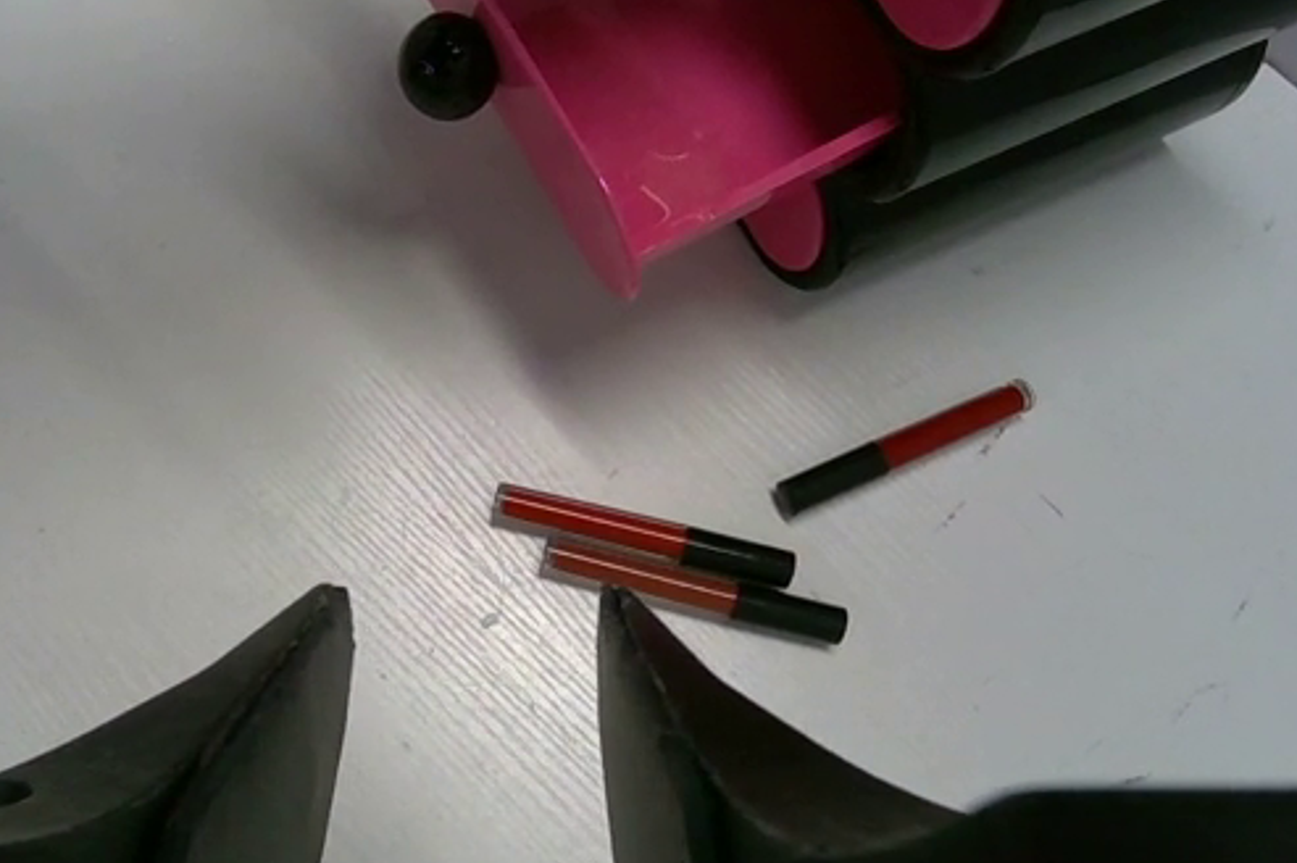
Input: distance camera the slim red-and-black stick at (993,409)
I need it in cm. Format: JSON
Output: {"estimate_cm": 37.7}
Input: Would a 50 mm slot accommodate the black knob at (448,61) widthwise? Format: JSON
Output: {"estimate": true}
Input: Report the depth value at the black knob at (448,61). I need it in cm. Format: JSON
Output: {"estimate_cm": 30.0}
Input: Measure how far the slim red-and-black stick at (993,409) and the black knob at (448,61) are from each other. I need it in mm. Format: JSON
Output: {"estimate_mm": 230}
